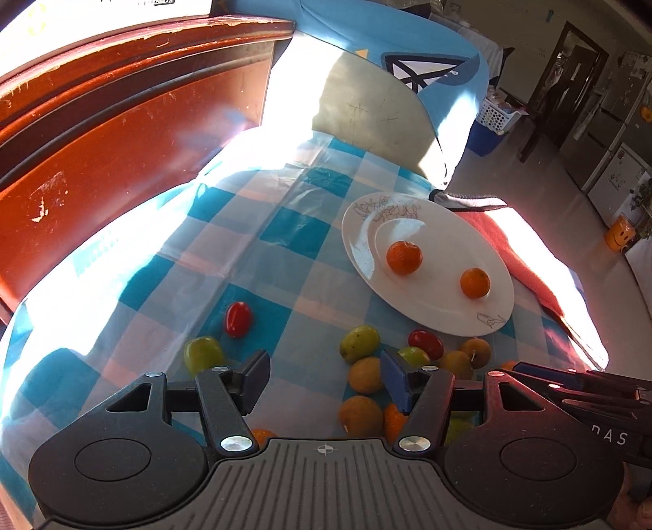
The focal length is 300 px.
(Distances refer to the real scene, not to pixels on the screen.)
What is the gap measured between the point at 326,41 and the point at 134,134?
0.301 m

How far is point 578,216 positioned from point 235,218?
241.4 centimetres

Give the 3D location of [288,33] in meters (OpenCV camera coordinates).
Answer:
(-0.054, -0.351, 0.322)

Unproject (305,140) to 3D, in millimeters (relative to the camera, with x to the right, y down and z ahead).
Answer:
(-32, -213, 421)

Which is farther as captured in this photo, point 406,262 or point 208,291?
point 406,262

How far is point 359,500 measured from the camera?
4.4 cm

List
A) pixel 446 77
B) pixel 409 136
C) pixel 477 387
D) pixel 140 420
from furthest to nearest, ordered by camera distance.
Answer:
pixel 409 136
pixel 446 77
pixel 477 387
pixel 140 420

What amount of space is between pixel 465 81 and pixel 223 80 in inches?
12.34

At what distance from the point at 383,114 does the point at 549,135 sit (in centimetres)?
414.0

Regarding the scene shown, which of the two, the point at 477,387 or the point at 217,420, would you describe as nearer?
the point at 217,420

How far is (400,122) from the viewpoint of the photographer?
0.393 meters

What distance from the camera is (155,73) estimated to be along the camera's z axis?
181 millimetres

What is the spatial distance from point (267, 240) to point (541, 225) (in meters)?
1.562

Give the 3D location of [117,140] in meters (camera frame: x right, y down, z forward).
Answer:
(-0.171, -0.115, 0.185)

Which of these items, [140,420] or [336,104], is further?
[336,104]

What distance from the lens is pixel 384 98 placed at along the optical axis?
0.372 meters

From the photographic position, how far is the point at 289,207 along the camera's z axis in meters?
0.311

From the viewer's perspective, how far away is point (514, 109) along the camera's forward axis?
4.144 feet

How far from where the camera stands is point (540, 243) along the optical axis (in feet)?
1.156

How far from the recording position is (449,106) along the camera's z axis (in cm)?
34.8

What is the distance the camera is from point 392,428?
0.571 ft

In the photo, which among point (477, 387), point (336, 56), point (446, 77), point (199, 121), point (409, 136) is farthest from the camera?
point (409, 136)

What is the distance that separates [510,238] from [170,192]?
1.395ft
